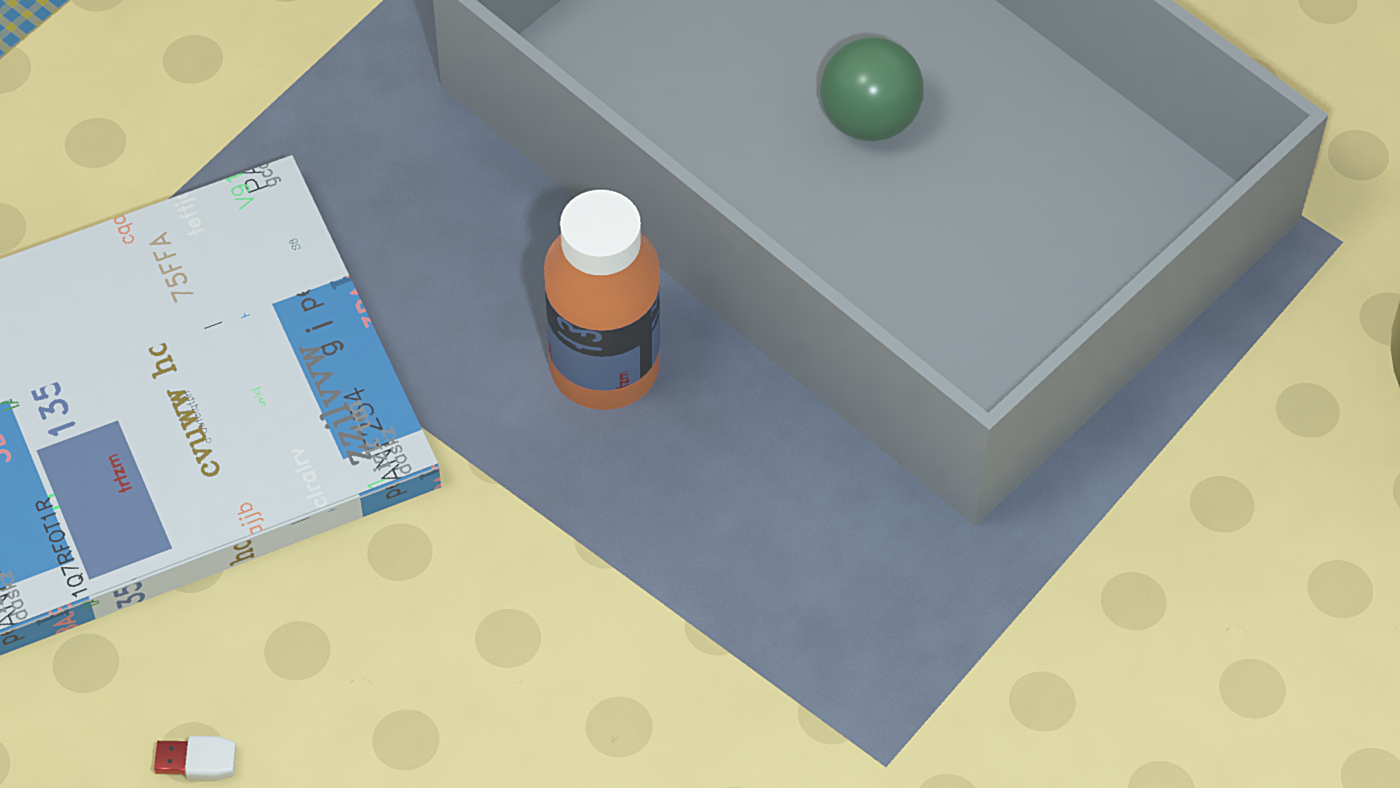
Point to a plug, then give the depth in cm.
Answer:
(197, 758), 135.0 cm

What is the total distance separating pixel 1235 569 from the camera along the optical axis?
140.3 cm

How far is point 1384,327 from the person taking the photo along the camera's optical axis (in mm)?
1460

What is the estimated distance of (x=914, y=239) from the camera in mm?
1476

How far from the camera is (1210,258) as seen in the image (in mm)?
1423

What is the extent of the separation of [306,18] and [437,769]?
35.6 cm

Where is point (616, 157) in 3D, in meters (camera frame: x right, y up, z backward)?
(-0.033, 0.094, -1.433)

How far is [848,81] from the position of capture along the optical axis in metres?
1.470

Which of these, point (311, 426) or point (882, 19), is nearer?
point (311, 426)

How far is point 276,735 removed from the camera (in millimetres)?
1364

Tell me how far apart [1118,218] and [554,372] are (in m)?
0.242

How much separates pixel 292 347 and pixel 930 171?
274 millimetres

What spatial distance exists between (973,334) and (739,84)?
15.4cm

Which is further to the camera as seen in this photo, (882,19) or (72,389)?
(882,19)

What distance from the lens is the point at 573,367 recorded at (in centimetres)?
141.5

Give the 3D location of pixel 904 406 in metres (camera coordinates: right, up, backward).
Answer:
(0.078, -0.005, -1.388)

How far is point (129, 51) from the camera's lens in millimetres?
1526
